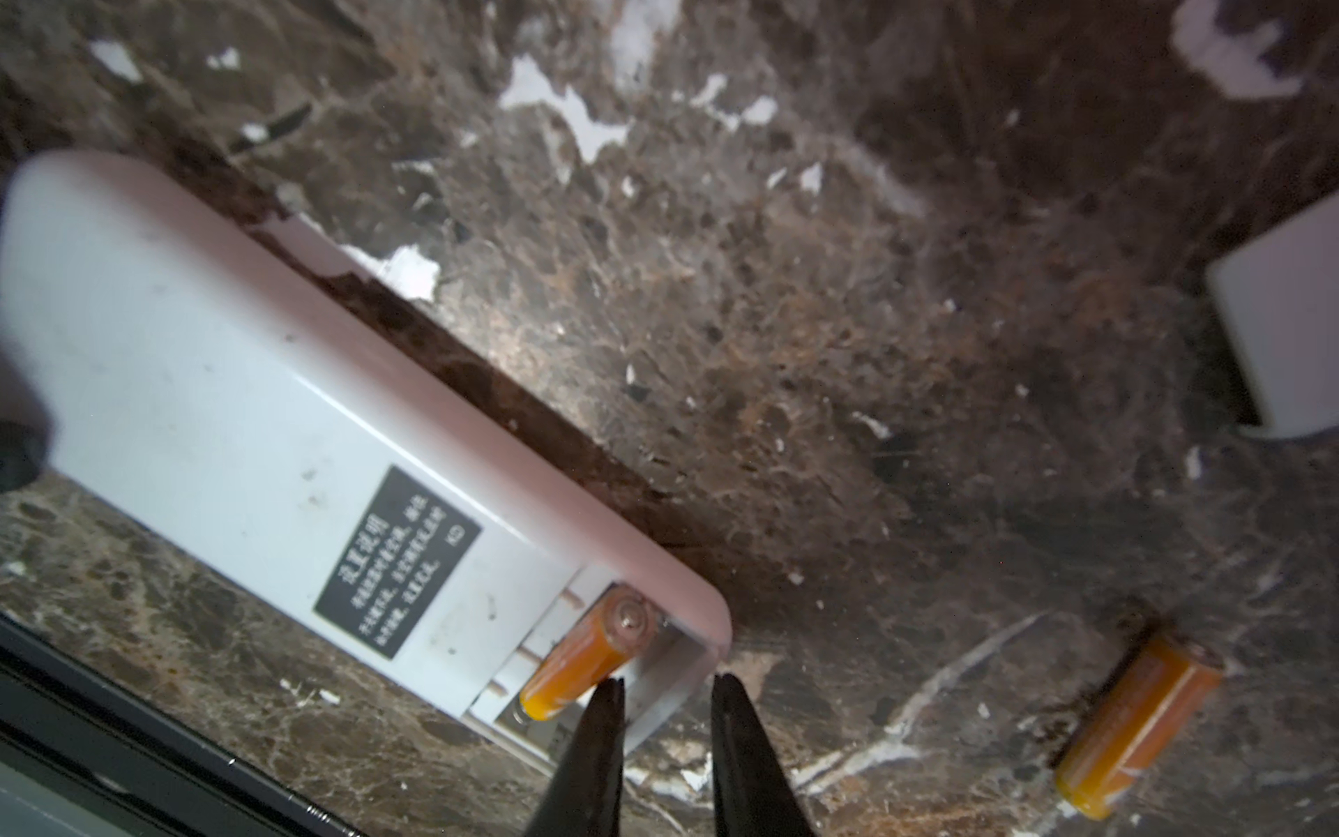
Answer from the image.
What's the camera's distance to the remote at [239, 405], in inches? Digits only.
2.9

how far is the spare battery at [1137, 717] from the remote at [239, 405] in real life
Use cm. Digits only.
17.5

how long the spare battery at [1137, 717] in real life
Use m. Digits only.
0.044

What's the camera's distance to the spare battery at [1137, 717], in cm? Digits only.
9.6

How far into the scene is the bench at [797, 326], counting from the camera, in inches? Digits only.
3.2

